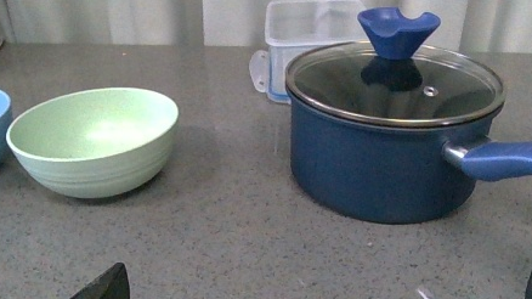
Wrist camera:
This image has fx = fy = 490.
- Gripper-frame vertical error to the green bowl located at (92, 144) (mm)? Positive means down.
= 133
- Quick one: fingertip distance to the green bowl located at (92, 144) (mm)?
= 390
